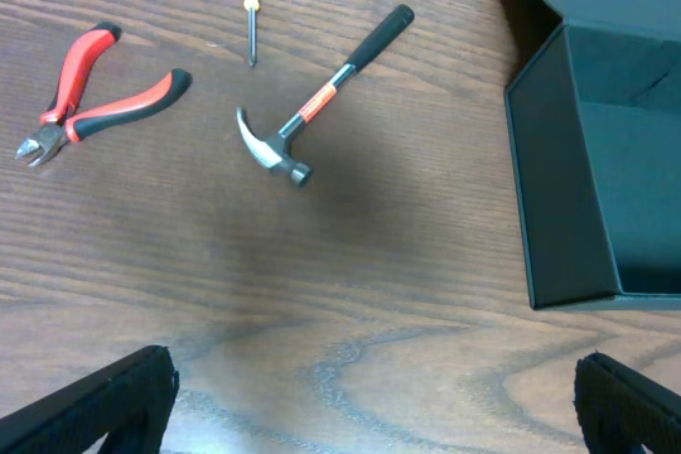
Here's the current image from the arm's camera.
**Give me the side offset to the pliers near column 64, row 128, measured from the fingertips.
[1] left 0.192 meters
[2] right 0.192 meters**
1

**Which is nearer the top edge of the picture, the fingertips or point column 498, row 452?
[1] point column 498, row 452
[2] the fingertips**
2

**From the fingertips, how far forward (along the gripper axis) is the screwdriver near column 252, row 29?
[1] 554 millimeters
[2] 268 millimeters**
2

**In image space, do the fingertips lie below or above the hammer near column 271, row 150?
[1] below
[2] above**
1

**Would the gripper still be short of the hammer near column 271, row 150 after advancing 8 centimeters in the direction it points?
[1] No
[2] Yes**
2

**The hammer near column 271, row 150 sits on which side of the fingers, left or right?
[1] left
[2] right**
1

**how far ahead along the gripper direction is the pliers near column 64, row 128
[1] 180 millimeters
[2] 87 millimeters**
1

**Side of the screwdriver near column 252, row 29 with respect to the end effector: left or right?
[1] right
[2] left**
2

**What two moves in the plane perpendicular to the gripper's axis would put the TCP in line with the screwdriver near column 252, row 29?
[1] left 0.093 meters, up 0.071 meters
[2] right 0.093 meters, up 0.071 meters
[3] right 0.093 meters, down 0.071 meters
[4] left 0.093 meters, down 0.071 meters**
1

